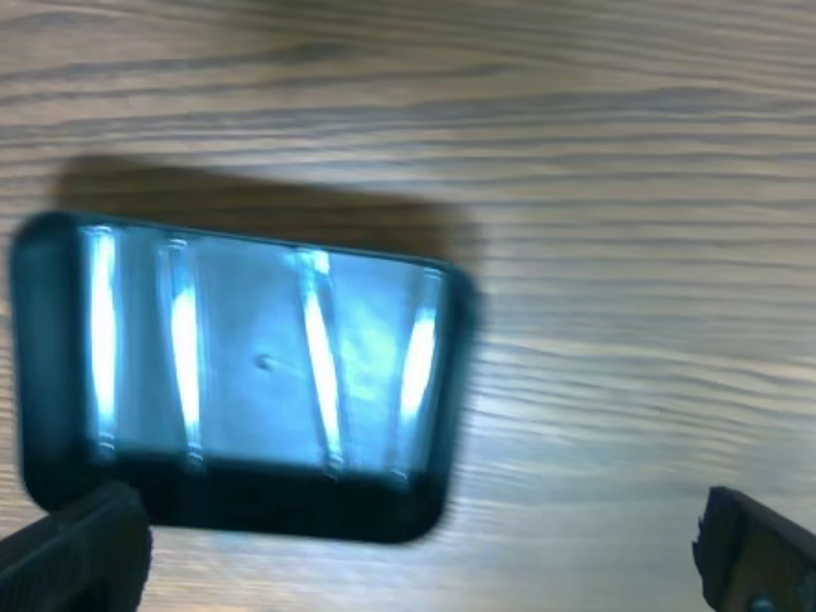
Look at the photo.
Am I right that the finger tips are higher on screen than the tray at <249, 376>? no
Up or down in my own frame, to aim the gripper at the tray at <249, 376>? down
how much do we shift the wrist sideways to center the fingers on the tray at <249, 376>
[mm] left: 84 millimetres
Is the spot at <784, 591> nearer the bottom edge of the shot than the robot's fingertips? yes
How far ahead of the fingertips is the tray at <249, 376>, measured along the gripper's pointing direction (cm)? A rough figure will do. about 17 centimetres
